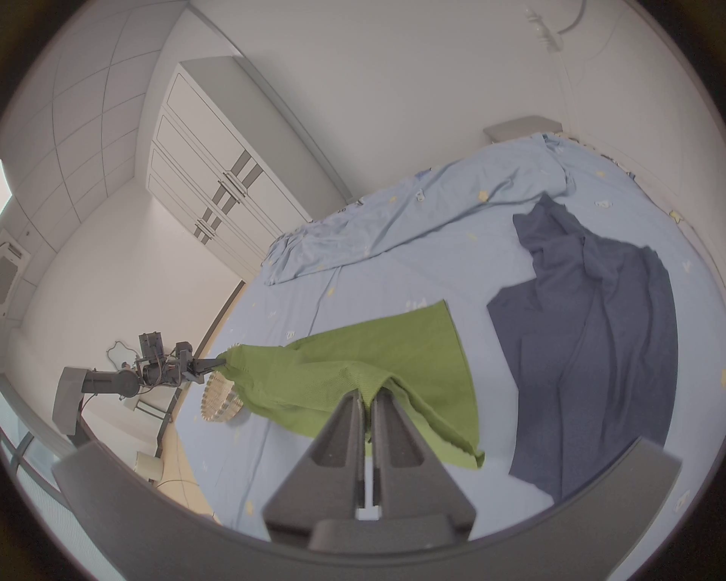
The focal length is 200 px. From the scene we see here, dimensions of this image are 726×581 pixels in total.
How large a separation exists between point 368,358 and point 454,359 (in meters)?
0.17

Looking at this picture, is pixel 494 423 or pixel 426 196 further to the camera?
pixel 426 196

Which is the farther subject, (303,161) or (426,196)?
(303,161)

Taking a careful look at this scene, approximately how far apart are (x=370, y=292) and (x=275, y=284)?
657 millimetres

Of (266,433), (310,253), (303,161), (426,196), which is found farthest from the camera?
(303,161)

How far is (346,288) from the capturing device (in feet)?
1.94

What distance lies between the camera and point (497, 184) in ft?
1.39

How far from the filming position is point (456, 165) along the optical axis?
55.7 centimetres

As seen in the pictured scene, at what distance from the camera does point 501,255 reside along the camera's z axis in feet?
1.16

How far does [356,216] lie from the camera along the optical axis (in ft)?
2.55

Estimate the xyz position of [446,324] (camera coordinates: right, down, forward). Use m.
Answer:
(0.153, 0.061, 0.333)

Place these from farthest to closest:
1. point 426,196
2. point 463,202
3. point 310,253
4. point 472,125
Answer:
point 472,125, point 310,253, point 426,196, point 463,202

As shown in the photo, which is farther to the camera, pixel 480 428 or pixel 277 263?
pixel 277 263

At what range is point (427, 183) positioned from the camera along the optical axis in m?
0.58

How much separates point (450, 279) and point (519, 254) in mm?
157

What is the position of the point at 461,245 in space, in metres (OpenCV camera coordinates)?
(0.241, -0.109, 0.435)

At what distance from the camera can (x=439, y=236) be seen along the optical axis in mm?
504

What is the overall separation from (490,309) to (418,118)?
137.5 centimetres

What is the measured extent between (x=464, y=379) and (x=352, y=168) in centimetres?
163.1

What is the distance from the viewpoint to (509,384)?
22.0cm

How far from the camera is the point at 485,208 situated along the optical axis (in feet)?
1.53

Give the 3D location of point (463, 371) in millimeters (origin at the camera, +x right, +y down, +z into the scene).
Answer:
(155, 123, 266)

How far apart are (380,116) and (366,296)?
4.344ft
